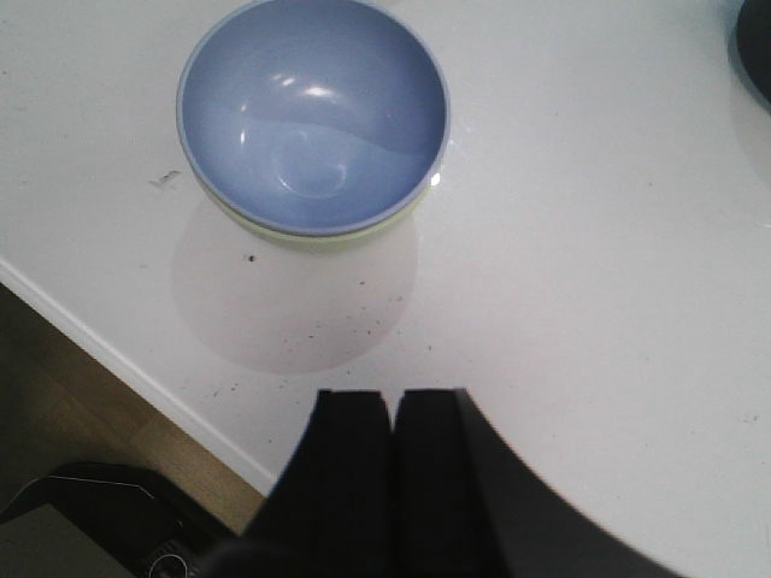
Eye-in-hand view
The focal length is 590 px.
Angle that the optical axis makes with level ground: 68 degrees
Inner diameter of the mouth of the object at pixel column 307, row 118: 12.7 cm
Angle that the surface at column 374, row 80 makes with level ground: 61 degrees
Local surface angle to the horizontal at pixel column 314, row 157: 11 degrees
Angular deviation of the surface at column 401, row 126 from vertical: 38 degrees
